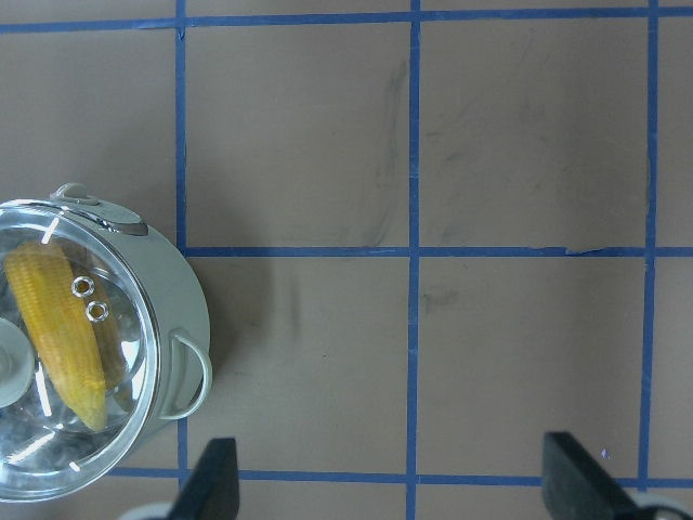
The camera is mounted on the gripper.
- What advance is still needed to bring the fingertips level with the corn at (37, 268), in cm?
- 29 cm
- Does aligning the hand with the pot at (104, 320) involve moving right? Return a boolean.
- false
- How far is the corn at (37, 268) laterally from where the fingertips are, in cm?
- left 29 cm
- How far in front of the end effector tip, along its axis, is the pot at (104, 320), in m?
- 0.31 m
